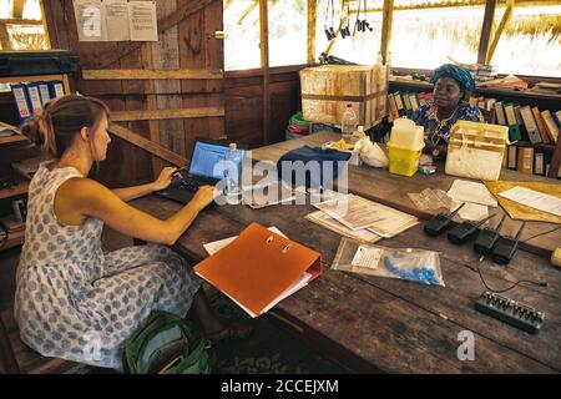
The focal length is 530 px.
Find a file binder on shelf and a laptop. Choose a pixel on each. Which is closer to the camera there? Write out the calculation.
File binder on shelf: at (261, 268), depth ≈ 152.3 cm
Laptop: at (200, 170), depth ≈ 217.9 cm
Depths: 152.3 < 217.9
Answer: file binder on shelf
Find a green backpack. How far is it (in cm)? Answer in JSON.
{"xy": [166, 347], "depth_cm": 171.4}
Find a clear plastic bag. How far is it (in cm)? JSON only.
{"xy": [389, 262], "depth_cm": 158.2}
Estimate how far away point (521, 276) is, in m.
1.53
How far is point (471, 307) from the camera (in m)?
1.40
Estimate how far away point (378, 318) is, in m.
1.36
